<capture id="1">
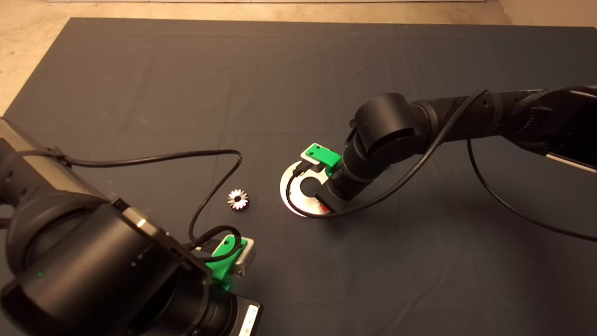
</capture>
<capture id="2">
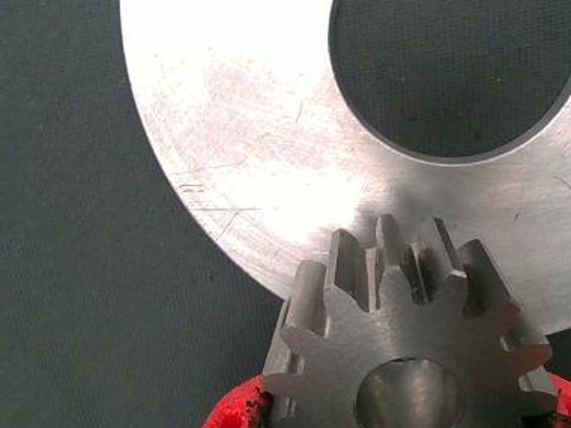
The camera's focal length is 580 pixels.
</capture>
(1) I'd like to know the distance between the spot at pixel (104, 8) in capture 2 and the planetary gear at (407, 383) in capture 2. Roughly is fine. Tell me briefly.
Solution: 98 millimetres
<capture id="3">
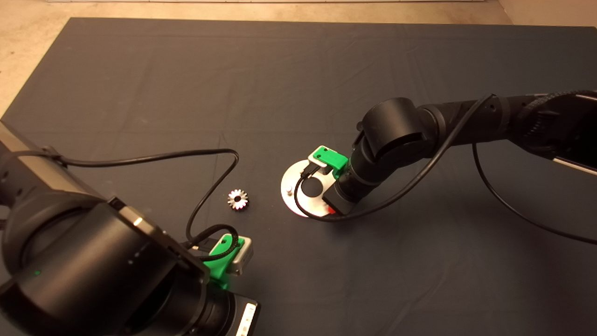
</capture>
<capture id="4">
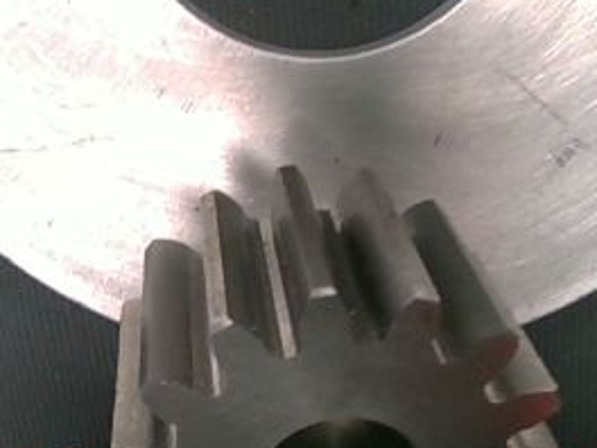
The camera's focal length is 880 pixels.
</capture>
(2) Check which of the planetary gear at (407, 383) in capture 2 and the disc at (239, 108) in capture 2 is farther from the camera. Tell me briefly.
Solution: That's the disc.
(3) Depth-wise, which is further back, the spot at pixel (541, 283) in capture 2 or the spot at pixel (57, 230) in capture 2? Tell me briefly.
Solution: The spot at pixel (57, 230) in capture 2, it's more distant.
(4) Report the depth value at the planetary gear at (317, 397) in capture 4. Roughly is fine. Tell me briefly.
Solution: It's about 78 millimetres away.
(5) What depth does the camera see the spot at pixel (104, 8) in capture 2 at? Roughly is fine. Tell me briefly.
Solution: Maybe 128 millimetres.
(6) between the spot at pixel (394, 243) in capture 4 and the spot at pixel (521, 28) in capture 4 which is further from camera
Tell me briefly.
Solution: The farther one is the spot at pixel (521, 28) in capture 4.
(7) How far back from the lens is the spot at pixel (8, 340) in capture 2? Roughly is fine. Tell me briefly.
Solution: 158 millimetres, roughly.
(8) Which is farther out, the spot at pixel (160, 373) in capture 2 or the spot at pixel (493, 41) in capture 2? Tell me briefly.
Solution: the spot at pixel (160, 373) in capture 2
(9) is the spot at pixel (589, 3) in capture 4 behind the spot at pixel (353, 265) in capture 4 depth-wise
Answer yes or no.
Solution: yes
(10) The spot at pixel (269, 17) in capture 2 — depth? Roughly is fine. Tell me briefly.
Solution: Looks like 120 millimetres.
